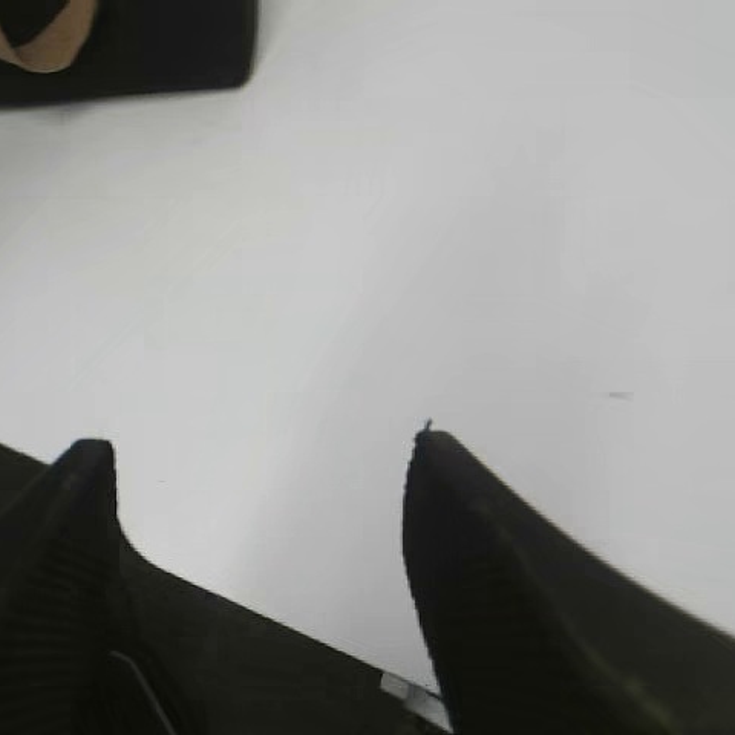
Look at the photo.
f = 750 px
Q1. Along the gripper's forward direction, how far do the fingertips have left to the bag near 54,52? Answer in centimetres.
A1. It's 36.7 cm.

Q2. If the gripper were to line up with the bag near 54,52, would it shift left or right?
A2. My answer: left.

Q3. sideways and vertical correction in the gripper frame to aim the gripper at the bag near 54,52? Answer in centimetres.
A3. It's 11.2 cm to the left and 4.3 cm up in the gripper's frame.

